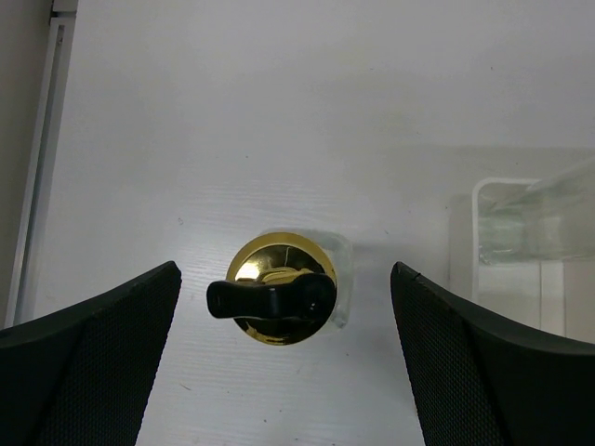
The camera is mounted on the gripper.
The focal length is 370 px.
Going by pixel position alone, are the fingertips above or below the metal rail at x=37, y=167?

below

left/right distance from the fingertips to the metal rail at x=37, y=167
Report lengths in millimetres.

299 to the left

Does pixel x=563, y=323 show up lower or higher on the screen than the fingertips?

lower

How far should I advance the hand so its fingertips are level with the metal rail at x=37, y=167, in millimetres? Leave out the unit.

236

